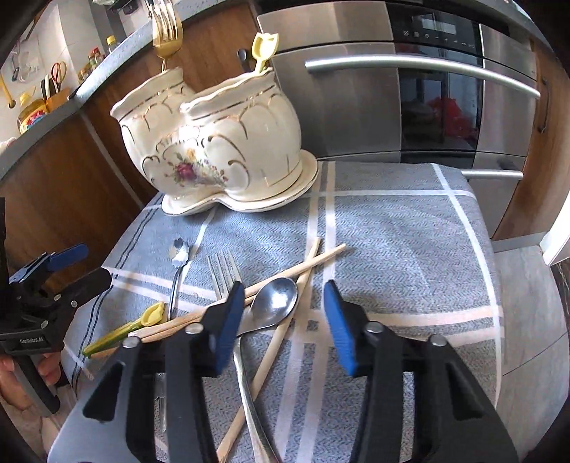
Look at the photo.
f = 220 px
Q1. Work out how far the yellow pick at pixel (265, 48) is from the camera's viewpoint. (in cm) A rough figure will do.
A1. 12 cm.

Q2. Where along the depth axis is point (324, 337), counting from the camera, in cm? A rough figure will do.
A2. 12 cm.

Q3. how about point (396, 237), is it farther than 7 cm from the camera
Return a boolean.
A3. True

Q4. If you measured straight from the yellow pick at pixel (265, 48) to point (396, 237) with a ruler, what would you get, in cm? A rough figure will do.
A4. 18 cm.

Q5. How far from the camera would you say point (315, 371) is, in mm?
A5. 105 mm.

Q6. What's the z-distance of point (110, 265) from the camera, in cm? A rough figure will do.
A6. 23 cm.

